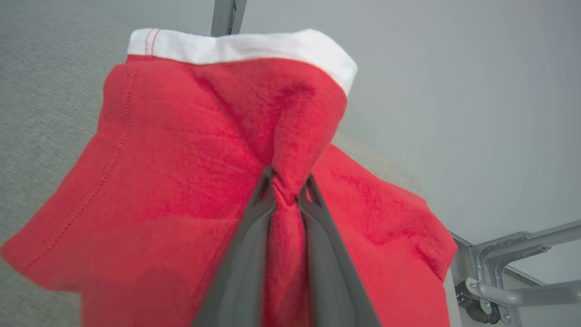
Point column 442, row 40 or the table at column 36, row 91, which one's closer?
the table at column 36, row 91
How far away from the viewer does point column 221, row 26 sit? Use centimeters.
49.7 cm
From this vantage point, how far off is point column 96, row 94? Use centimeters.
17.3 cm
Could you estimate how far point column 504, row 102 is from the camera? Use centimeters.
46.4 cm
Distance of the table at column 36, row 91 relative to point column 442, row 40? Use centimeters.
57.0 cm
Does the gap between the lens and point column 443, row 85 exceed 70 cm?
no
